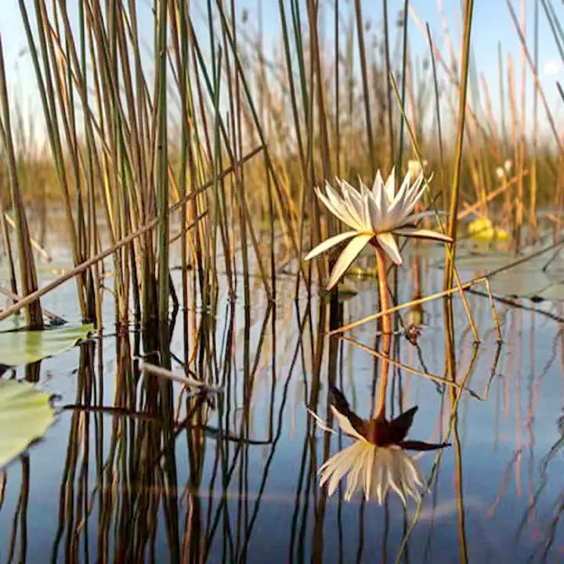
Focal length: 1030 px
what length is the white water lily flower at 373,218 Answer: 4.3 inches.
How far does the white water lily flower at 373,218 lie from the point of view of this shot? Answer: 32.8 inches.
